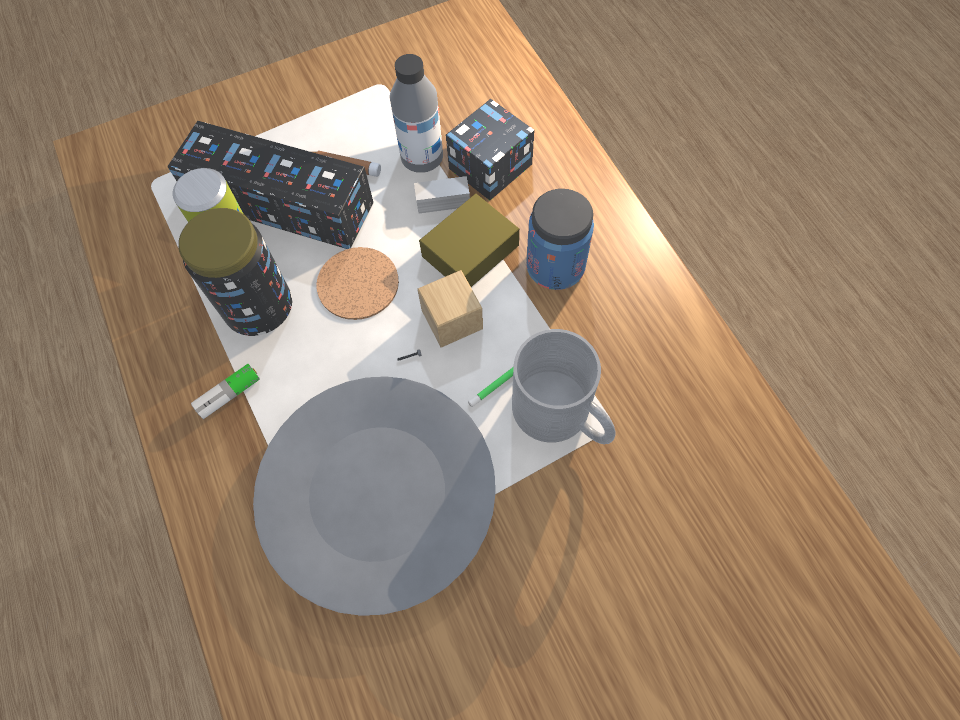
Would the box @ 470,240 be more than 1 m from the camera in this shot? Yes or no?
no
Straight-line distance, the block @ 451,308 to the spot at pixel 567,673 in m?
approximately 0.363 m
Estimate how far from the lens the mug @ 558,382 is. Report lengths in m.
approximately 0.763 m
Estimate how far from the lens the spot at pixel 891,478 is. Report lengths in m.
approximately 1.549 m
Range to the block @ 451,308 in m?
approximately 0.749 m
Of the spot at pixel 499,67 and the spot at pixel 448,402, which one is farther from the camera?
the spot at pixel 499,67
